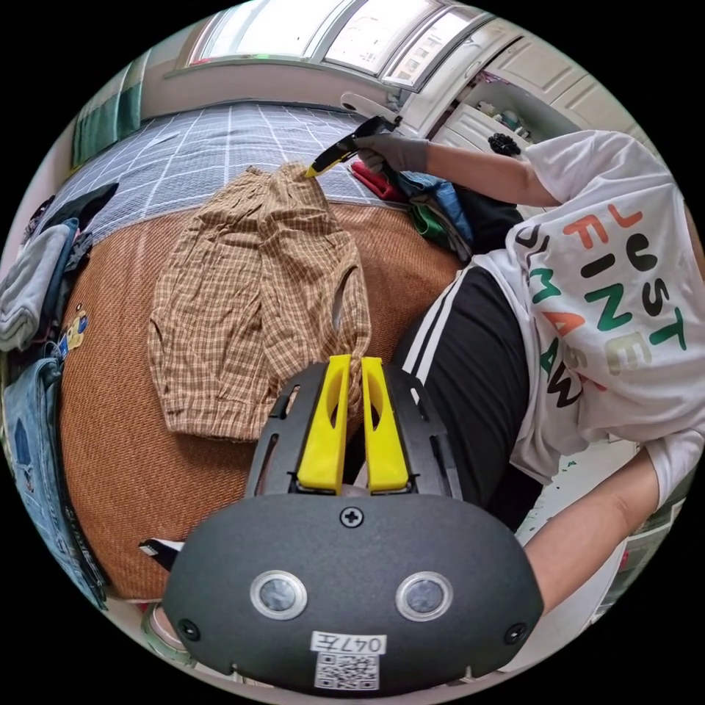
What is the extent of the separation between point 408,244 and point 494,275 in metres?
0.355

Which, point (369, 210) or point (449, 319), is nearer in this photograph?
point (449, 319)

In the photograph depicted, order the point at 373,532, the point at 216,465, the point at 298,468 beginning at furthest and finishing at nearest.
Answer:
the point at 216,465
the point at 298,468
the point at 373,532

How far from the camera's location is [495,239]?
499mm

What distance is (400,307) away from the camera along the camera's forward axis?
446 mm

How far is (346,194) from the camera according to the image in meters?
0.538

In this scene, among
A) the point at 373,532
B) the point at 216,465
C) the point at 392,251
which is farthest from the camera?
the point at 392,251

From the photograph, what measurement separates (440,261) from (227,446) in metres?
0.715

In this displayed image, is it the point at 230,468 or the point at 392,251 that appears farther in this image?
the point at 392,251

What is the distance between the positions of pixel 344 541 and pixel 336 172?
0.899m

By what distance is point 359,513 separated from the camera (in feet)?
0.154

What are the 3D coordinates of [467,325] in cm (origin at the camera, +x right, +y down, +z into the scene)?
(14.7, -4.1, 24.4)

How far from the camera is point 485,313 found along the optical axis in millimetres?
247

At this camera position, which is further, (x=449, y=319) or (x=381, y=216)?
(x=381, y=216)

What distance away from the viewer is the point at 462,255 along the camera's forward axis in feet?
2.113

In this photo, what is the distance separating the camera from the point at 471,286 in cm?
27.6

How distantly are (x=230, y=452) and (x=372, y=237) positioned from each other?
56.6 centimetres

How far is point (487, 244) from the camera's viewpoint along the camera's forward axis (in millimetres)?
539

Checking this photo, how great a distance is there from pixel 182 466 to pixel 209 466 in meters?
0.040

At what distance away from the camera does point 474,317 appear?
0.246m

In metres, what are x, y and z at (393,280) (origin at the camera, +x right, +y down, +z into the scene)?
(0.093, -0.182, 0.468)

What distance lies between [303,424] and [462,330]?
236mm

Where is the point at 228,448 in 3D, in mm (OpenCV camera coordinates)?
(-166, 120, 229)
